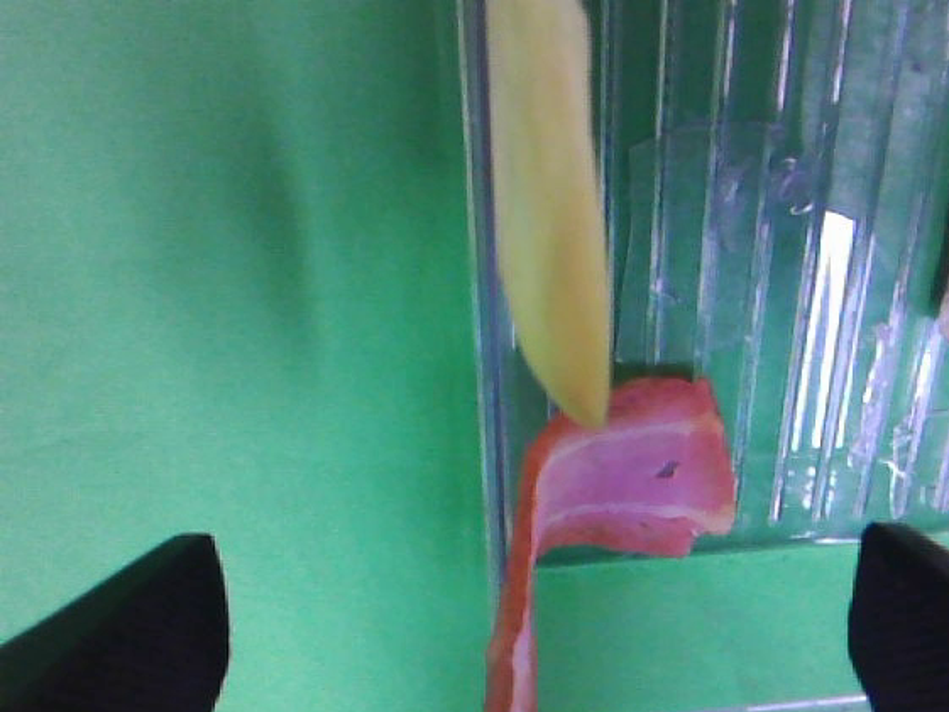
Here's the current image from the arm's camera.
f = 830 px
Prompt: Could you work out how far sideways the hand has to go to line up with the bacon at x=640, y=486? Use centimetres. Number only. Positive means right.
Response: +2.5

Prompt: How far ahead of the fingertips is the bacon at x=640, y=486, measured along the gripper's pointing direction? Use centimetres. Number only.
Response: 7.3

